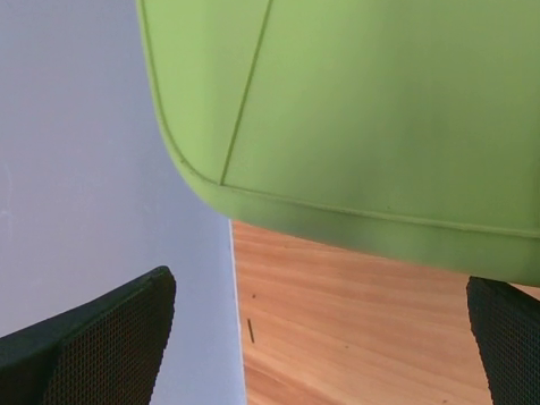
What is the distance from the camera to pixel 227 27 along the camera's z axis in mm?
160

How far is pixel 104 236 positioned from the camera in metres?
0.319

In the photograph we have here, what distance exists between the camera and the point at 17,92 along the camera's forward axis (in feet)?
0.919

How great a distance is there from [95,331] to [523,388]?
0.093m

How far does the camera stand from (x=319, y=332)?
10.17 inches

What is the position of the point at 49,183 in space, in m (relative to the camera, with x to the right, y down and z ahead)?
(-0.126, -0.011, 0.295)

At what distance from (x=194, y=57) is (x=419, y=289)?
0.428ft

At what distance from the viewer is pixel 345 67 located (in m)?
0.133

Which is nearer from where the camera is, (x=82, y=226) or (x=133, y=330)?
(x=133, y=330)

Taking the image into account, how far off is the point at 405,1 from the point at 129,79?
23.4cm

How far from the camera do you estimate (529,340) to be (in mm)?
100

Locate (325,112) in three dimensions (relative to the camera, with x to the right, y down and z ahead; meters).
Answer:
(0.016, -0.025, 0.138)

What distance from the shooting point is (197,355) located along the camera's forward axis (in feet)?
1.226

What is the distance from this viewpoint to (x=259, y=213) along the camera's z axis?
154 mm

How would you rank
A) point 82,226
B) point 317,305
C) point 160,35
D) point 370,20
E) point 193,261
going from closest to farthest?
point 370,20, point 160,35, point 317,305, point 82,226, point 193,261

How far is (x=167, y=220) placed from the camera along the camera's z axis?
0.347 metres

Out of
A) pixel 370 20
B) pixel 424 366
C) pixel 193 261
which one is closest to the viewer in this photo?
pixel 370 20

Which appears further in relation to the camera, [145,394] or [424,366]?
[424,366]

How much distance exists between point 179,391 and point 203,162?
25.4 cm

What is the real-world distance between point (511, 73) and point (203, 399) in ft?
1.138

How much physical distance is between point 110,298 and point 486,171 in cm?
9.2

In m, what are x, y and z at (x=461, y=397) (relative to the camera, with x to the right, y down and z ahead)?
(0.081, 0.083, 0.198)

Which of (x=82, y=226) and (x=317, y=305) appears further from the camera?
(x=82, y=226)
